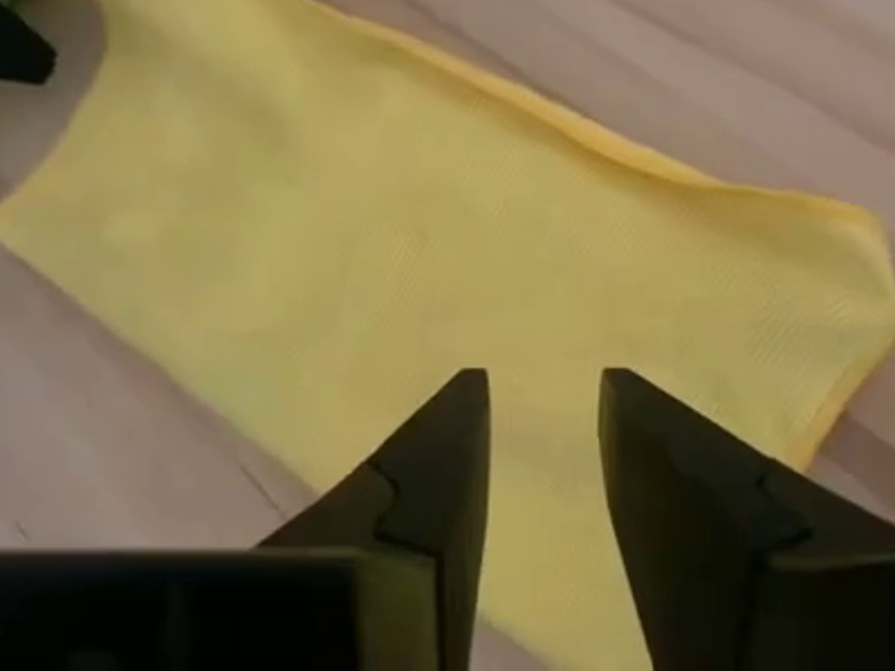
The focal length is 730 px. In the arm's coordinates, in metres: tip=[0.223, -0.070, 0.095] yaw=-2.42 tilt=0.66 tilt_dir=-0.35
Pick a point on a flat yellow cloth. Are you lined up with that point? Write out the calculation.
Flat yellow cloth: at (445, 290)
Spot straight below the gripper: (650, 410)
Error right in the picture ≈ -0.064 m
Error up in the picture ≈ 0.039 m
Picture right, in the arm's axes = (cos(yaw), sin(yaw)) = (cos(-2.42), sin(-2.42)) = (-0.751, -0.661)
Picture up, in the arm's axes = (-sin(yaw), cos(yaw)) = (0.661, -0.751)
Move = error right × picture right + error up × picture up = -0.064 × (-0.751, -0.661) + 0.039 × (0.661, -0.751) = (0.074, 0.013) m
Target = tip + move = (0.223, -0.070) + (0.074, 0.013) = (0.297, -0.057) m
Distance to move = √(0.074² + 0.013²) = 0.075 m
Lined up (within 0.02 m)? 0.075 ≥ 0.02, so no
